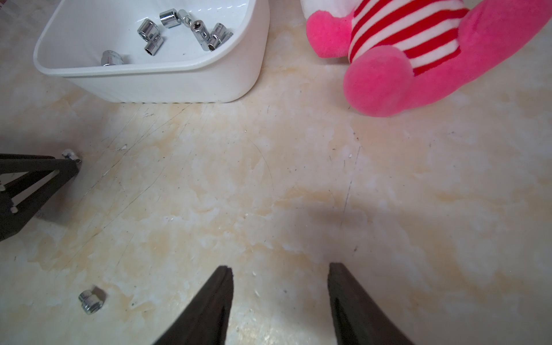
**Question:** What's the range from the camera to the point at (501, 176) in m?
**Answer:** ~0.149 m

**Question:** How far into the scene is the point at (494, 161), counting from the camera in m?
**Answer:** ~0.153 m

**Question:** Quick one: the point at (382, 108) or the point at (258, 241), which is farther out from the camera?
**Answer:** the point at (258, 241)

